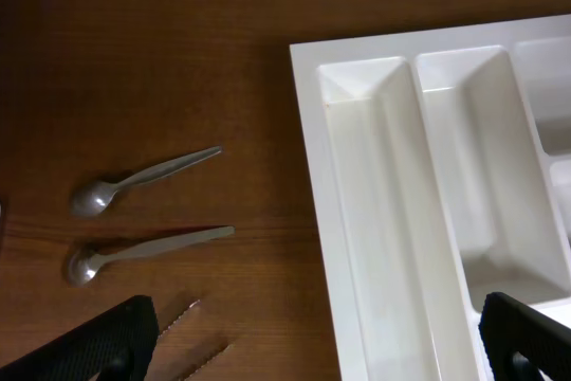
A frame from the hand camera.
The along-axis distance from the fingertips to the spoon at 91,200 works out to 171 millimetres.
Relative to the gripper, the spoon at 91,200 is on the left.
